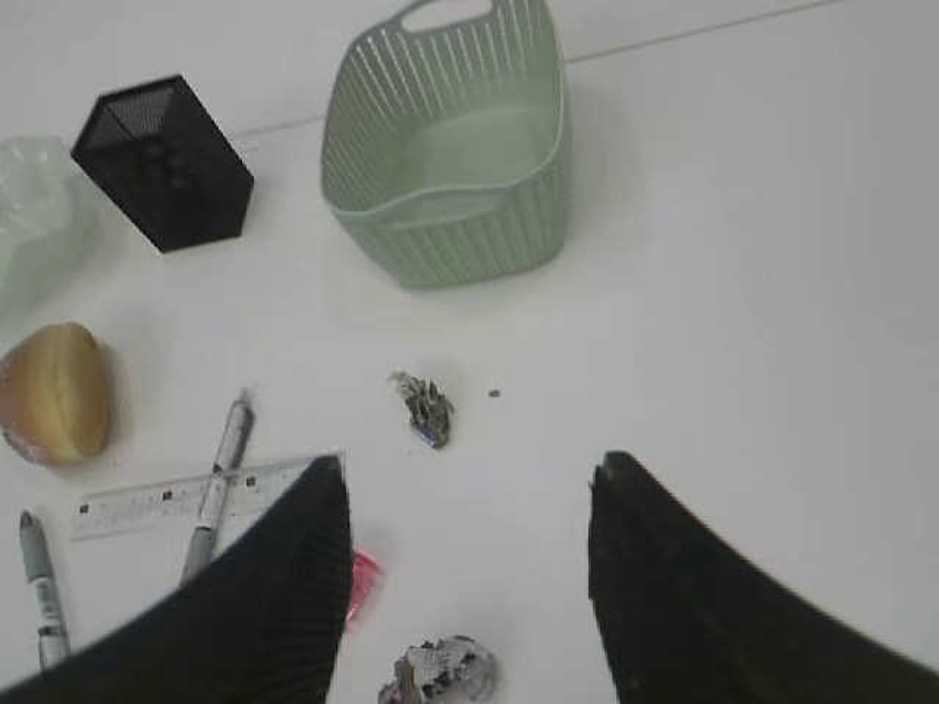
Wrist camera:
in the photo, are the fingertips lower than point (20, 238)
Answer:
yes
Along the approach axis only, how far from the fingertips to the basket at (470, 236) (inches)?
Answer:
roughly 12.1 in
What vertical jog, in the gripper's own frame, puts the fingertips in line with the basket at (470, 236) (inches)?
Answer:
2.2 in down
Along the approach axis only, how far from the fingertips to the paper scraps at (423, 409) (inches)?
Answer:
roughly 10.1 in
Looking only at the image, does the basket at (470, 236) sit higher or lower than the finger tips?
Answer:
higher
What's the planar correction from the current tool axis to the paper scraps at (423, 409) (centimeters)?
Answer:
2.0 cm left, 14.2 cm down
